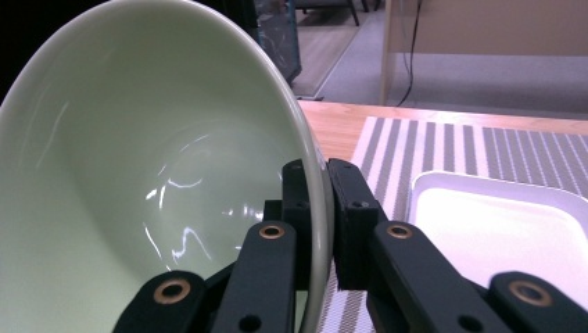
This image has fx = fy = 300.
Question: The surface at 504,236 and the surface at 81,25: which is further from the camera?
Answer: the surface at 504,236

Question: what is distance of the surface at 133,104 to the camera
Answer: 6.2 inches

Question: camera to the surface at 333,165 longer than camera to the surface at 362,225?
Answer: yes

